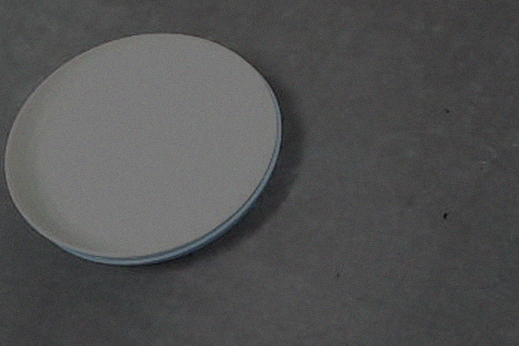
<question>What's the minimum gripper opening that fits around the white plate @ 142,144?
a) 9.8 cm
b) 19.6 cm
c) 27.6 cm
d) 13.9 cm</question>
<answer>b)</answer>
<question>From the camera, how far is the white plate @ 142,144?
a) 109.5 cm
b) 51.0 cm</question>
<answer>b)</answer>
